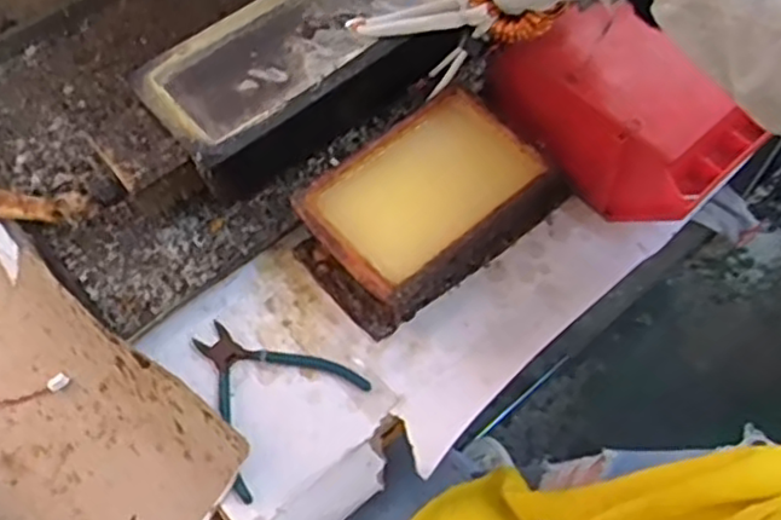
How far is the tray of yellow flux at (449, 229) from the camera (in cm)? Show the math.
Edge pixels: (319, 283), (519, 137)
Physical size parallel to the image plane ≈ 22.3 cm
Size in the image = √((519 - 319)² + (283 - 137)²) = 248 px
Focal length ≈ 750 px
Distance from the camera = focal length · physical size / size in the image = 750 · 22.3 / 248 = 67.4 cm
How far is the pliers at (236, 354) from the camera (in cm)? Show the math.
Edge pixels: (233, 492), (359, 373)
Physical size parallel to the image plane ≈ 14.3 cm
Size in the image = √((359 - 233)² + (492 - 373)²) = 173 px
Distance from the camera = focal length · physical size / size in the image = 750 · 14.3 / 173 = 62.0 cm
